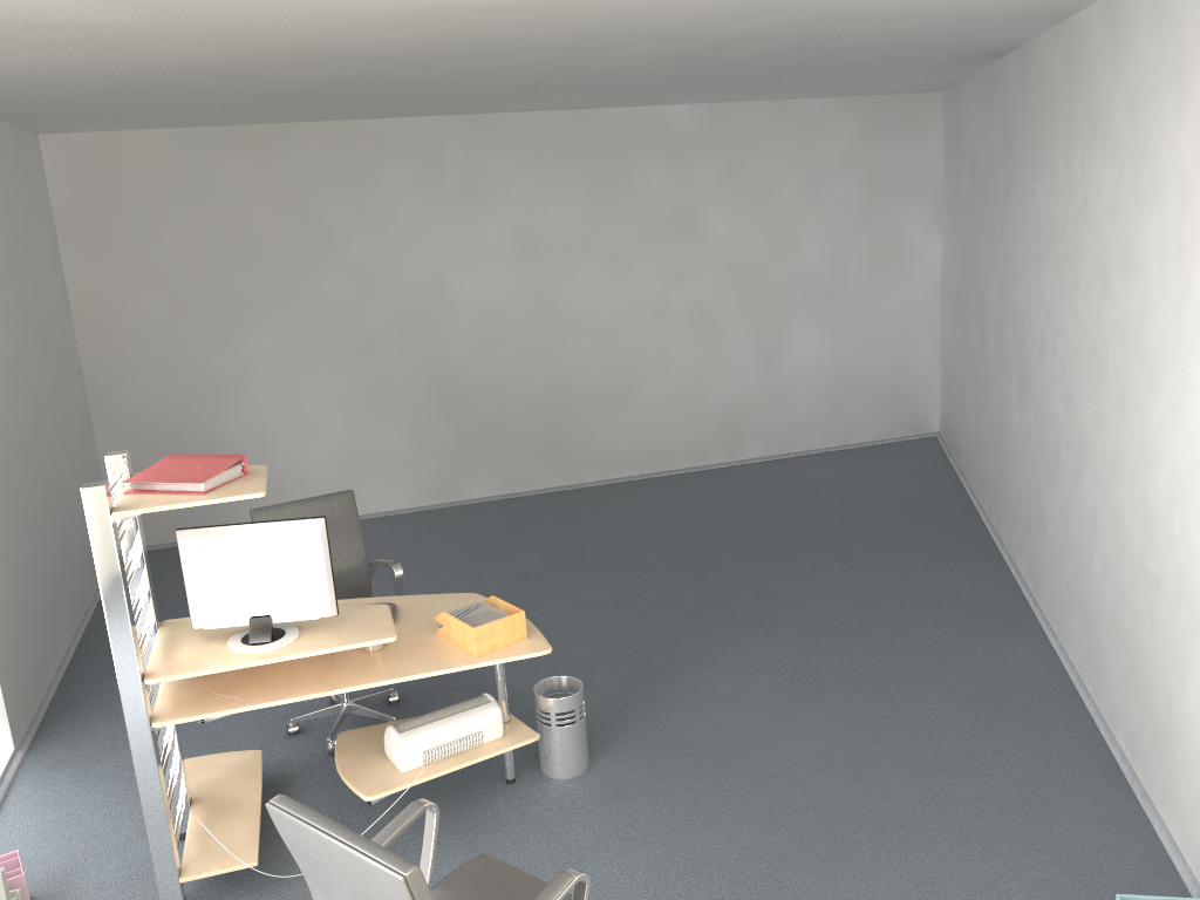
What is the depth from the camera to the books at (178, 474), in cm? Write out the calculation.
Edge pixels: (136, 474), (246, 474)
True span parallel to the image plane ≈ 38.1 cm
Apparent span = 246 - 136 = 110 px
Focal length ≈ 1040 px
Distance = focal length × true span / apparent span = 1040 × 38.1 / 110 = 360.2 cm
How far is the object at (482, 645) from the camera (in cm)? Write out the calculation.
Edge pixels: (436, 632), (527, 637)
True span parallel to the image plane ≈ 35.2 cm
Apparent span = √((527 - 436)² + (637 - 632)²) = 91 px
Distance = focal length × true span / apparent span = 1040 × 35.2 / 91 = 402.3 cm
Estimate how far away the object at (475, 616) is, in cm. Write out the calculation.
Edge pixels: (438, 631), (524, 611)
True span parallel to the image plane ≈ 33.9 cm
Apparent span = √((524 - 438)² + (631 - 611)²) = 88 px
Distance = focal length × true span / apparent span = 1040 × 33.9 / 88 = 400.6 cm
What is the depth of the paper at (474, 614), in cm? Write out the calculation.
Edge pixels: (448, 613), (509, 613)
True span parallel to the image plane ≈ 23.6 cm
Apparent span = 509 - 448 = 61 px
Distance = focal length × true span / apparent span = 1040 × 23.6 / 61 = 402.4 cm
